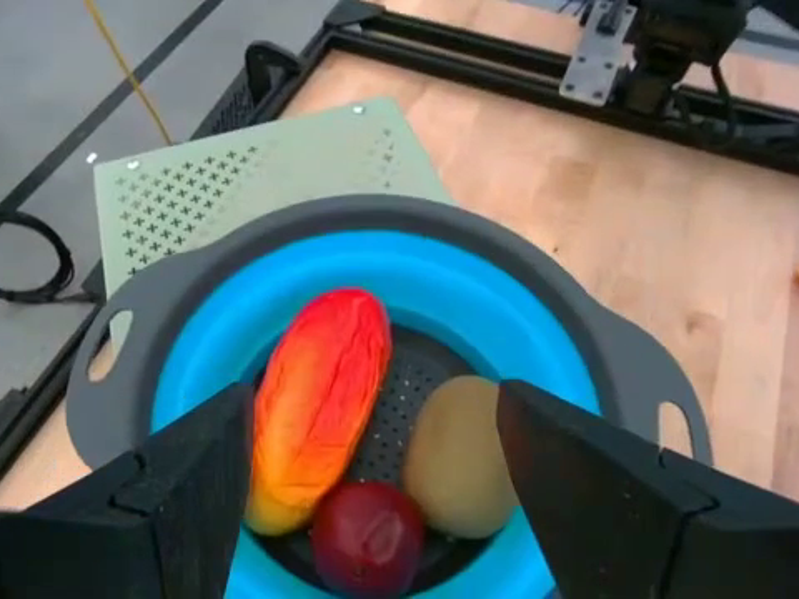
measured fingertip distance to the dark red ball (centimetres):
12
